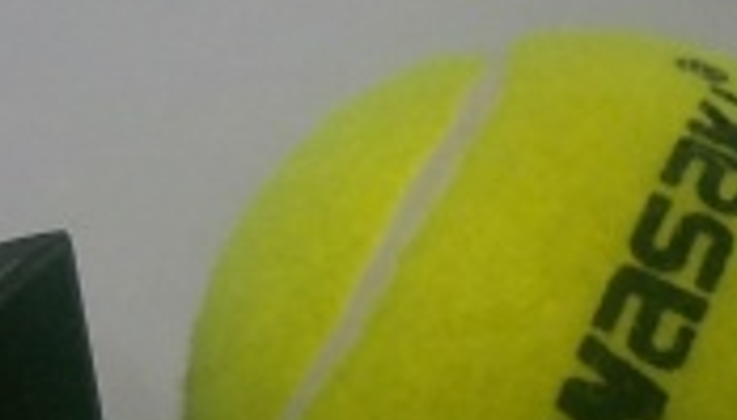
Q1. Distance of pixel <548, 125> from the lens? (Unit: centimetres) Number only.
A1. 6

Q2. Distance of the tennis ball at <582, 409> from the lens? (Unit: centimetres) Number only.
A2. 5

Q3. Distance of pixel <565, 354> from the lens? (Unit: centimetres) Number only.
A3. 6

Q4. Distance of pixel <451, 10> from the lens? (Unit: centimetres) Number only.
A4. 14

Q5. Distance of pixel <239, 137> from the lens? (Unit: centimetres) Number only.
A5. 15

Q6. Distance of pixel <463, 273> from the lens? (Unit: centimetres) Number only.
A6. 6

